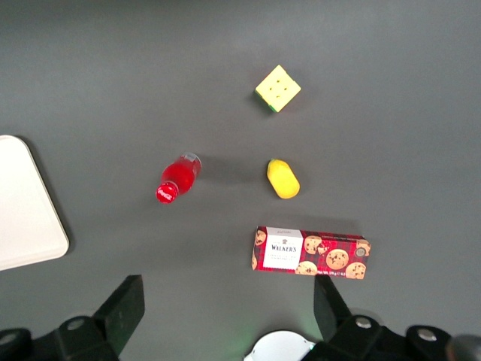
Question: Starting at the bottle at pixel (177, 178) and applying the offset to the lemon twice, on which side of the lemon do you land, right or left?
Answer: Right

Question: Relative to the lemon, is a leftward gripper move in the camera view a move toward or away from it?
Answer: Away from

